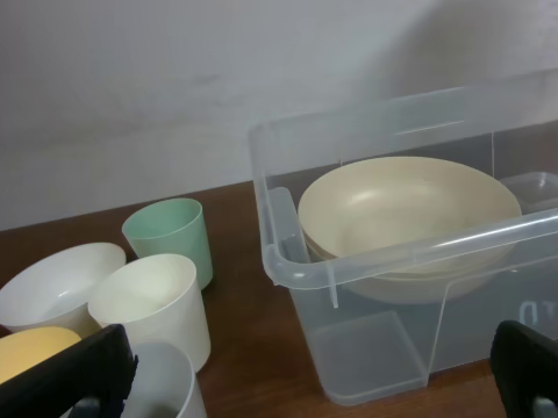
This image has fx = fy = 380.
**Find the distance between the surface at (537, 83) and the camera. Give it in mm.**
412 mm

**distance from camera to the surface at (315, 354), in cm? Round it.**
23 cm

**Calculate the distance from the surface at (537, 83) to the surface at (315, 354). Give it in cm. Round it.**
41 cm

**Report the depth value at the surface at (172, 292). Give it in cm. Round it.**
33 cm

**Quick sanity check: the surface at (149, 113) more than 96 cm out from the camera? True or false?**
false

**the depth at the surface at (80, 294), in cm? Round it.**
44 cm

